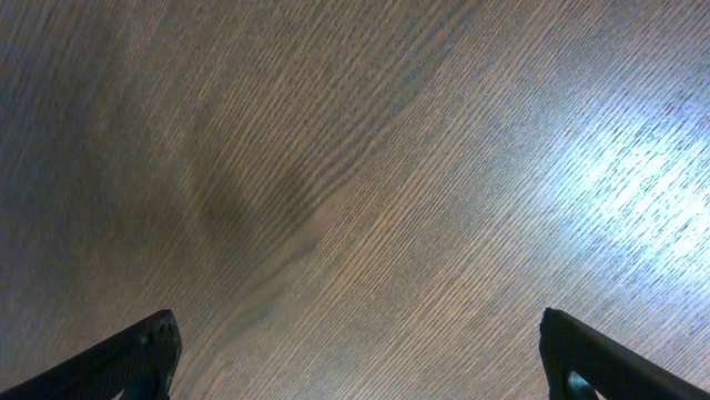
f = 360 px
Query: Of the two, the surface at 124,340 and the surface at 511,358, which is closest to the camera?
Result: The surface at 124,340.
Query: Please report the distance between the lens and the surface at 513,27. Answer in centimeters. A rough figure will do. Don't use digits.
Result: Seventeen centimetres.
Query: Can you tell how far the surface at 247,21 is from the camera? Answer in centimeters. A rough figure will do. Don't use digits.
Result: Eighteen centimetres.
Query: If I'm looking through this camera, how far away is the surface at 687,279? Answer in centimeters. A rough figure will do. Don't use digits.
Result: Nineteen centimetres.
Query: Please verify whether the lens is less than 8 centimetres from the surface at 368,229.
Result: No.
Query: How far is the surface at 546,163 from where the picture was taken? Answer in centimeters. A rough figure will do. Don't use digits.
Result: Nineteen centimetres.
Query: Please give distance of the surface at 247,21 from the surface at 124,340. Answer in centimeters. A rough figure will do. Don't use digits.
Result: Sixteen centimetres.
